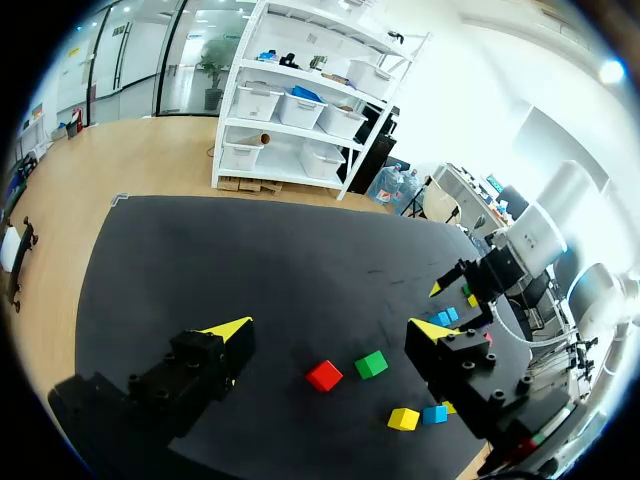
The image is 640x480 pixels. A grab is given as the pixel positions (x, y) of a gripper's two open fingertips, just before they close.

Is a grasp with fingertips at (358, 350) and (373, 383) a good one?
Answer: Yes

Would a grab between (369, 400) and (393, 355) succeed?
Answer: No

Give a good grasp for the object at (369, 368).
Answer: [[360, 348], [375, 384]]

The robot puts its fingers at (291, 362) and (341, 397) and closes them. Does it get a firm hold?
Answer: Yes

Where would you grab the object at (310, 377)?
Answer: [[307, 362], [334, 391]]

